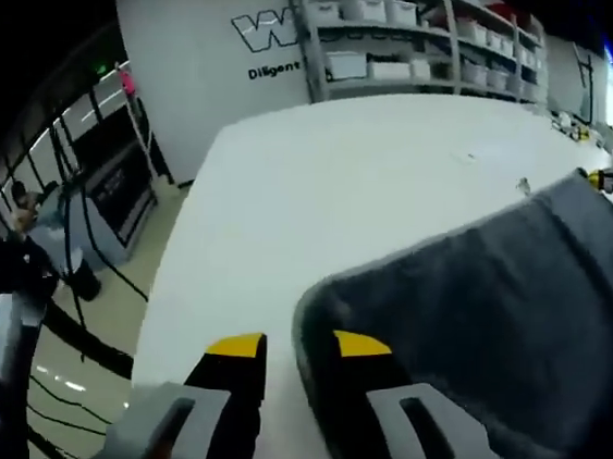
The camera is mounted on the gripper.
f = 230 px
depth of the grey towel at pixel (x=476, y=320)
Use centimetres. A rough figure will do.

13 cm or so.

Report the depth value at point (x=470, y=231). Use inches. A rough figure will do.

It's roughly 8 in from the lens.

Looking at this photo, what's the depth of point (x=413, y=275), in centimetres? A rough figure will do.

Close to 17 cm.

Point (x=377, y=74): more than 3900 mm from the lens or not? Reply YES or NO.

NO

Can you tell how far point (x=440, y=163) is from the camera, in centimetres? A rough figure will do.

It's about 30 cm away.

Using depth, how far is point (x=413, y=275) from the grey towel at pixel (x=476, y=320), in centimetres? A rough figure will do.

Roughly 7 cm in a straight line.

